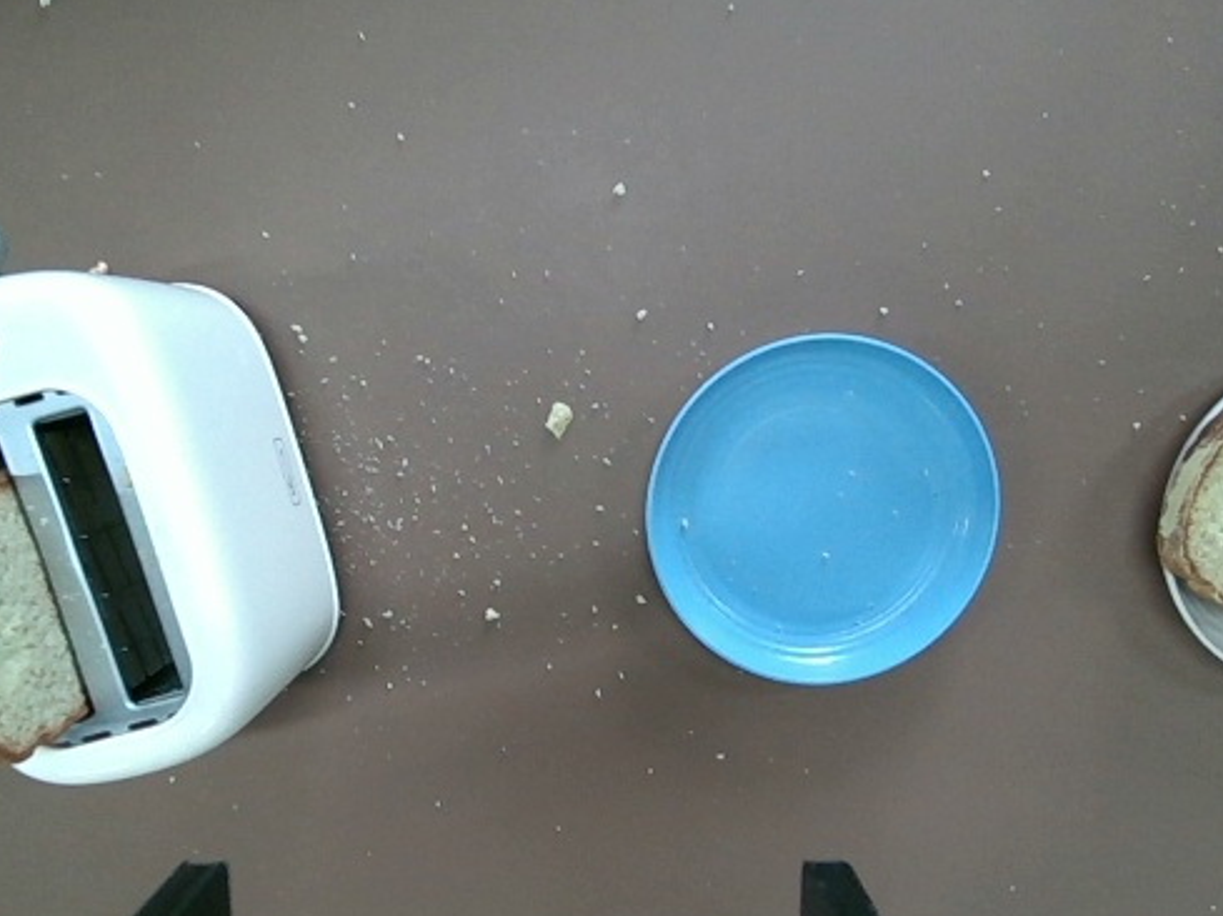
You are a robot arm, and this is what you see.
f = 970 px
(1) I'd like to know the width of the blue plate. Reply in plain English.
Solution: Close to 19.8 centimetres.
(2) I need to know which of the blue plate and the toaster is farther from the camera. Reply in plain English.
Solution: That's the blue plate.
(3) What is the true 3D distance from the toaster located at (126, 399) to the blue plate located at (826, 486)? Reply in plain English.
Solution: They're about 36.5 centimetres apart.
